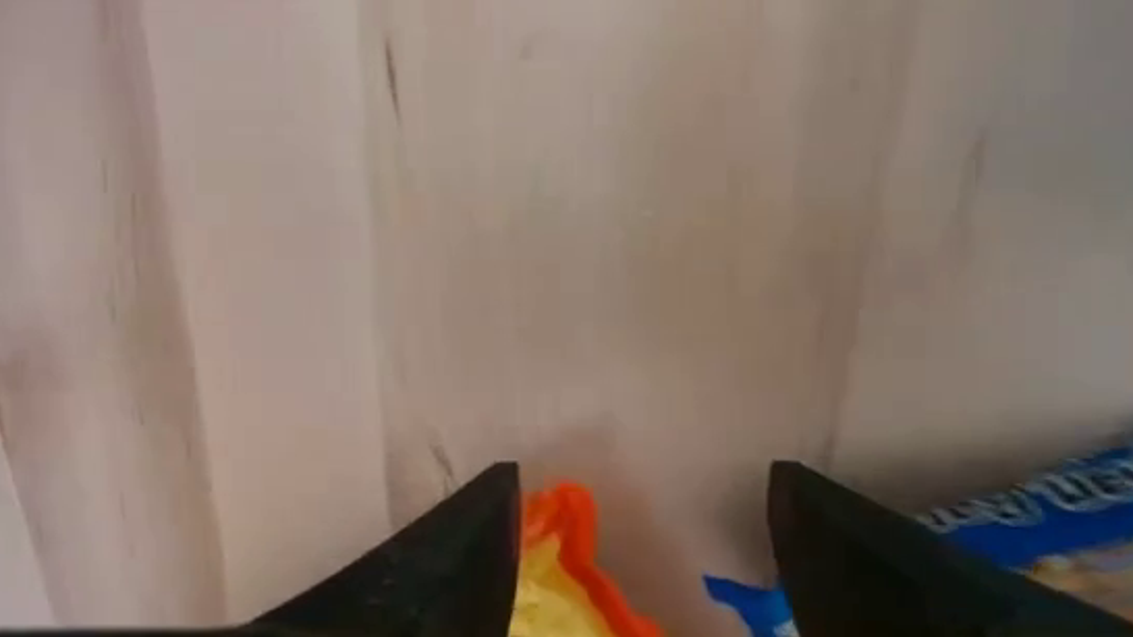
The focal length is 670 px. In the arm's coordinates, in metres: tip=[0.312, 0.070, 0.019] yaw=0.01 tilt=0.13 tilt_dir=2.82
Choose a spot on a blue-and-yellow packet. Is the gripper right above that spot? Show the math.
Blue-and-yellow packet: at (1053, 544)
Where the gripper would land: (658, 429)
Gap right in the image ≈ 0.068 m
Gap up in the image ≈ -0.012 m
Image right, in the arm's axes = (cos(yaw), sin(yaw)) = (cos(0.01), sin(0.01)) = (1.000, 0.010)
Image up, in the arm's axes = (-sin(yaw), cos(yaw)) = (-0.010, 1.000)
Move = gap right × image right + gap up × image up = 0.068 × (1.000, 0.010) + (-0.012) × (-0.010, 1.000) = (0.068, -0.011) m
Goal = tip + move = (0.312, 0.070) + (0.068, -0.011) = (0.380, 0.059) m
Length of the move = √(0.068² + (-0.011)²) = 0.069 m
Lined up (within 0.02 m)? 0.069 ≥ 0.02, so no
